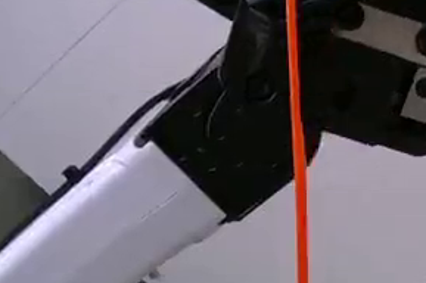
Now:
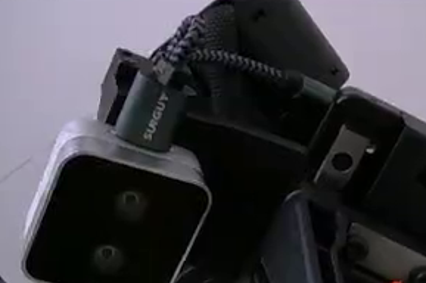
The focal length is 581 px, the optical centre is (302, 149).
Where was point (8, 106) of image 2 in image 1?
[22, 11]
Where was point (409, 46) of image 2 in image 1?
out of view
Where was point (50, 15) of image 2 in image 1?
out of view
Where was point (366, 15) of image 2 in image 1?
out of view
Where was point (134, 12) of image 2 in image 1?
out of view
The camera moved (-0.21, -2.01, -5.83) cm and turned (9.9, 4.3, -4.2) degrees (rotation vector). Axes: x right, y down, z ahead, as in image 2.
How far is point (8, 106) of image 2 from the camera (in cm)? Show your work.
Match in image 1: (22, 11)
Lens distortion: small
With the camera's turn undone = (22, 11) rotated by (-9.9, -4.3, 4.2) degrees = (-17, 89)
Disparity in x = -17 - 8 = -25 px
Pixels from centre = -17 - 302 = -319 px
Depth = (focal length · move right - pixels from centre · move ahead) / disparity = (581 · (-0.21) - (-319) · (-5.83)) / (-25) = (-122.01 - 1859.77) / (-25) = -1981.78 / (-25) = 79.3 cm
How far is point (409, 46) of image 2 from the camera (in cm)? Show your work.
Match in image 1: out of view, so can't triangulate
Depth by eye ≈ 85.5 cm
